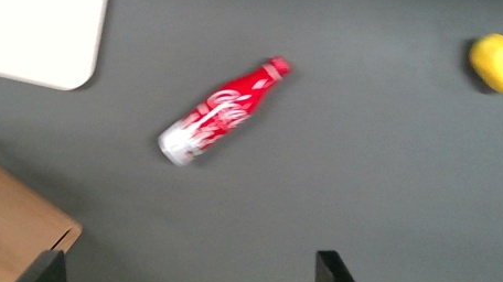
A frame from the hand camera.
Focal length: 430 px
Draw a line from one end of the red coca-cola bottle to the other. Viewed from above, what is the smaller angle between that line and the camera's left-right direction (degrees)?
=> 37
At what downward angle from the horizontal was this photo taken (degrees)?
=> 76
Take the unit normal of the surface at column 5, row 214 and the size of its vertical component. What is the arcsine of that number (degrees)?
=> 3
